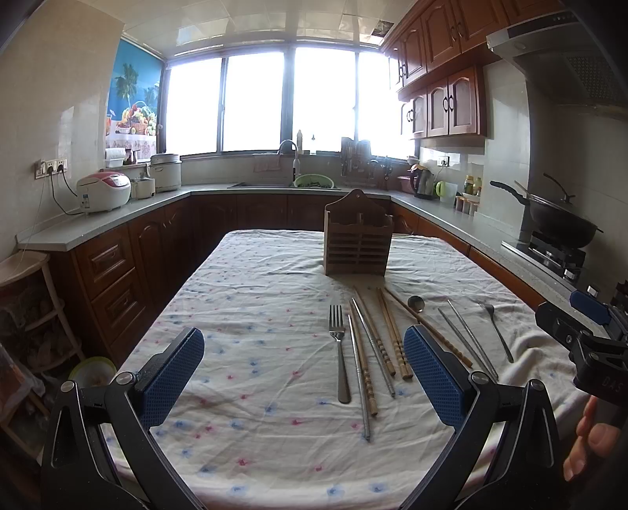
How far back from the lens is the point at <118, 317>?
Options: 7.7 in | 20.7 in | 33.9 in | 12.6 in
33.9 in
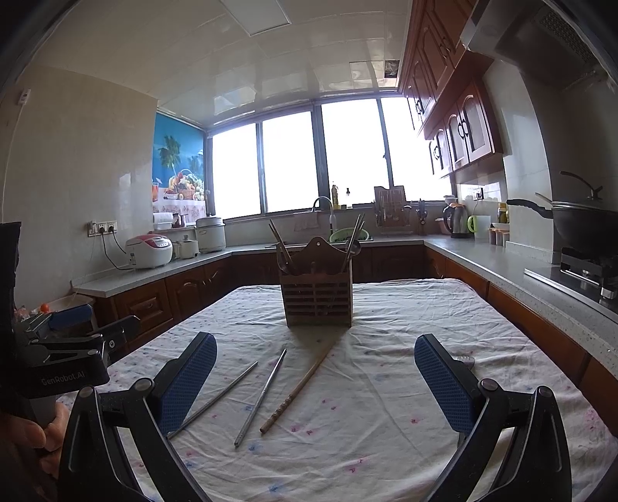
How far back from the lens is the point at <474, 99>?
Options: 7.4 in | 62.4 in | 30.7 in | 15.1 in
30.7 in
